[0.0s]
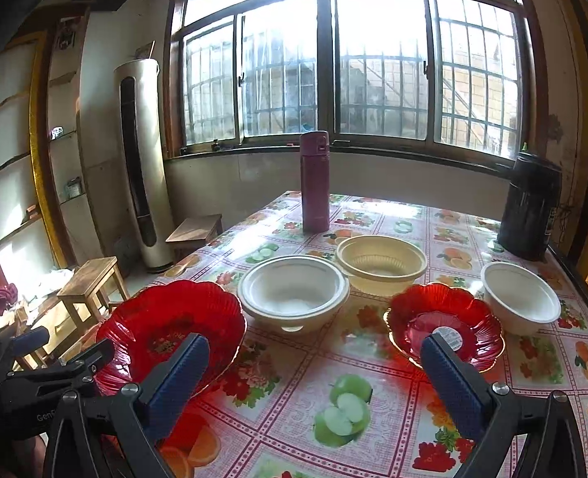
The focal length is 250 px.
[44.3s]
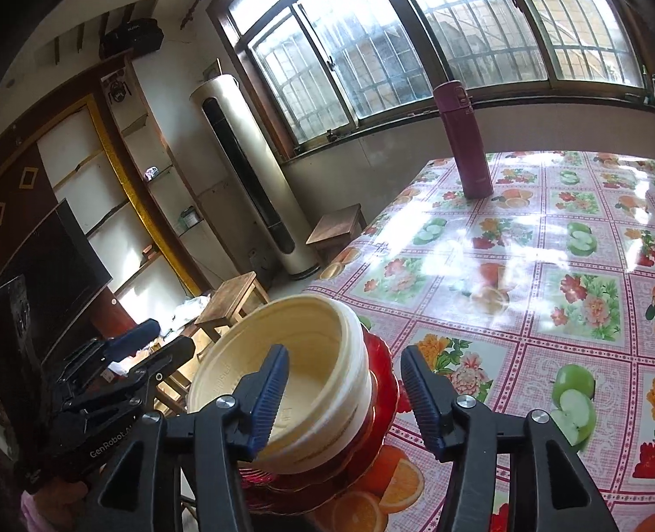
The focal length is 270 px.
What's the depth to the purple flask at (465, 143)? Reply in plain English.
The distance from the camera to the purple flask at (465, 143) is 0.39 meters.
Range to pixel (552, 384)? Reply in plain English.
In camera coordinates, pixel (552, 384) has a depth of 0.14 meters.
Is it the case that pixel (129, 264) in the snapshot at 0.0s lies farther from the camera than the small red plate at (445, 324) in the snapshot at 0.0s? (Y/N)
Y
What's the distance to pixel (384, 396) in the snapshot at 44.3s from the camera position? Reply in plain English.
Pixel (384, 396) in the snapshot at 44.3s lies at roughly 0.17 meters from the camera.
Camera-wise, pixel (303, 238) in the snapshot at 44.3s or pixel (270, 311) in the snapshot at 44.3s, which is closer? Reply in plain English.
Out of pixel (303, 238) in the snapshot at 44.3s and pixel (270, 311) in the snapshot at 44.3s, closest to the camera is pixel (270, 311) in the snapshot at 44.3s.
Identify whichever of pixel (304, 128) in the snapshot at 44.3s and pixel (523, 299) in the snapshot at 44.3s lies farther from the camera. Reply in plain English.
Comparing pixel (523, 299) in the snapshot at 44.3s and pixel (304, 128) in the snapshot at 44.3s, the more distant object is pixel (304, 128) in the snapshot at 44.3s.
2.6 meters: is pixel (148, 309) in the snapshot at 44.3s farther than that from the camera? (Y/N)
N
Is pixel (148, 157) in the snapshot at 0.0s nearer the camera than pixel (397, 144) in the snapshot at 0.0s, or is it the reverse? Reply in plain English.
Of the two, pixel (148, 157) in the snapshot at 0.0s and pixel (397, 144) in the snapshot at 0.0s, the one nearest the camera is pixel (397, 144) in the snapshot at 0.0s.
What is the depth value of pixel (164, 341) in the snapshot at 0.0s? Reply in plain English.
Relative to the camera, pixel (164, 341) in the snapshot at 0.0s sits at a depth of 0.28 meters.
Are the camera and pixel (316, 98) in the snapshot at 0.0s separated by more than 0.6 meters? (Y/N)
Y
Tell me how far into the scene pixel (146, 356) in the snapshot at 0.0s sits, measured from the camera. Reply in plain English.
From the lens, pixel (146, 356) in the snapshot at 0.0s is about 0.26 meters away.
